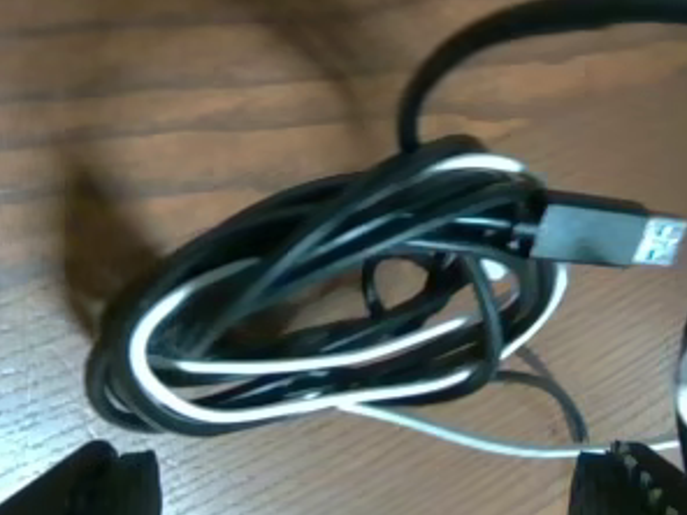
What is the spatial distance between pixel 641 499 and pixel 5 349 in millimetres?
168

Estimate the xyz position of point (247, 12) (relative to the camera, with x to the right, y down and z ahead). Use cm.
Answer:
(-2.8, -7.3, 22.2)

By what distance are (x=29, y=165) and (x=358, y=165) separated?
0.102 meters

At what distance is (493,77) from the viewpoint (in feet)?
0.902

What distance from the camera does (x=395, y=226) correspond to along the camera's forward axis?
0.143 meters

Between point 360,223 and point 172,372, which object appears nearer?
point 360,223

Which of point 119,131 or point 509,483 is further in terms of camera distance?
point 509,483

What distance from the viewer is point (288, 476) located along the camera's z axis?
253mm

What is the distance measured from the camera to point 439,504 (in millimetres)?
290

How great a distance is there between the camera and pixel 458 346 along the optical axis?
0.624ft

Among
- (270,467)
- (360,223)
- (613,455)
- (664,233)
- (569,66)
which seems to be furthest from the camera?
(569,66)

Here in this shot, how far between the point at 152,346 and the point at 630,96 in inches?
9.48

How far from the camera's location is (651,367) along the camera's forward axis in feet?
1.148

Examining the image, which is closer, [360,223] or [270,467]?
[360,223]

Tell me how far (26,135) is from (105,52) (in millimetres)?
31

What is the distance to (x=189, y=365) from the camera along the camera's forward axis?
164 mm

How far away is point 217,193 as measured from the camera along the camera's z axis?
225 mm

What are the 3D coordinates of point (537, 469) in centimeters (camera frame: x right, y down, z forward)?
(8.1, 8.9, 31.8)

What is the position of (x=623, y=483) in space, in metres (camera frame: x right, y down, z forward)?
(0.034, 0.027, 0.091)

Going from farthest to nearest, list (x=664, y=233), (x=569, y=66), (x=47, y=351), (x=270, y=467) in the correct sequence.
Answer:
1. (x=569, y=66)
2. (x=270, y=467)
3. (x=47, y=351)
4. (x=664, y=233)

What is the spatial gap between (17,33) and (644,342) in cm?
28.5

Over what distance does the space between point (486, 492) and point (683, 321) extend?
0.445ft

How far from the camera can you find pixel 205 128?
0.722 ft
